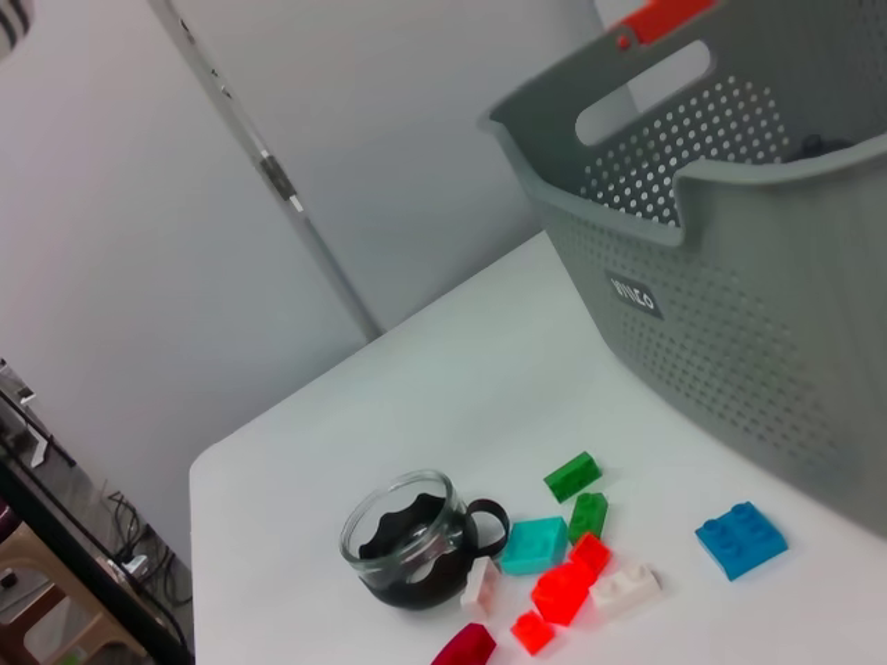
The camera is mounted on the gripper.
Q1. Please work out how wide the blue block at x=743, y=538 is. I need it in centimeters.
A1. 3.3 centimeters

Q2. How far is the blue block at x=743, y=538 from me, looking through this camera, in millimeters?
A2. 399 millimeters

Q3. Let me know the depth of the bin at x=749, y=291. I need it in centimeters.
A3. 32.9 centimeters

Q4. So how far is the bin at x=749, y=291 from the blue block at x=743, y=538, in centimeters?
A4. 13.4 centimeters

